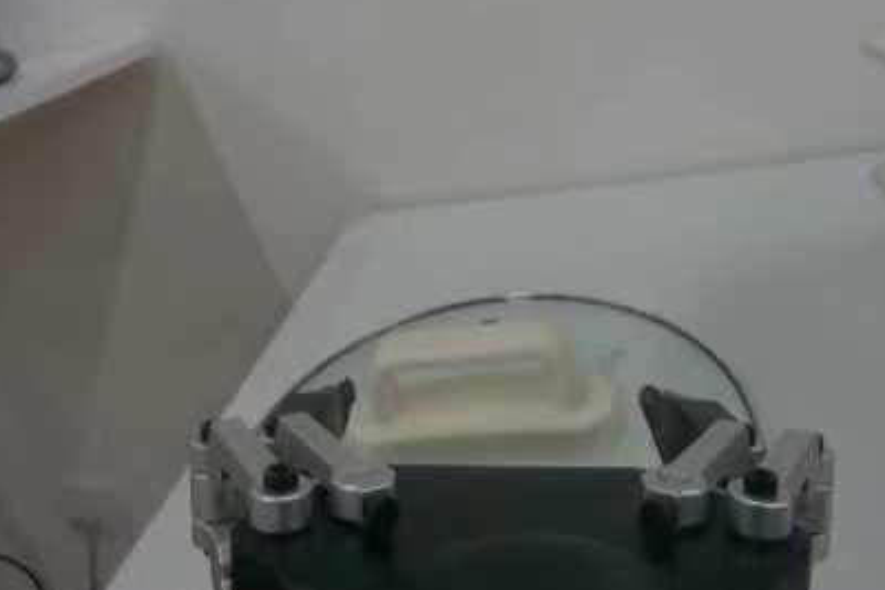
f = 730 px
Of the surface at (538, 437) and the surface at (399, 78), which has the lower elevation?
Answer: The surface at (538, 437)
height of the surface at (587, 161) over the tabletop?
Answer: ~18 mm
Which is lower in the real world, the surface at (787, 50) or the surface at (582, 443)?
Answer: The surface at (582, 443)
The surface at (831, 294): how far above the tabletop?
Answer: ~0 mm
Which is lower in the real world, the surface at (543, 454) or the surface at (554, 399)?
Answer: The surface at (543, 454)
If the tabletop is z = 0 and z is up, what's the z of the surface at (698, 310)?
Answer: ~0 mm
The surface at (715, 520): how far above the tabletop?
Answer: ~177 mm
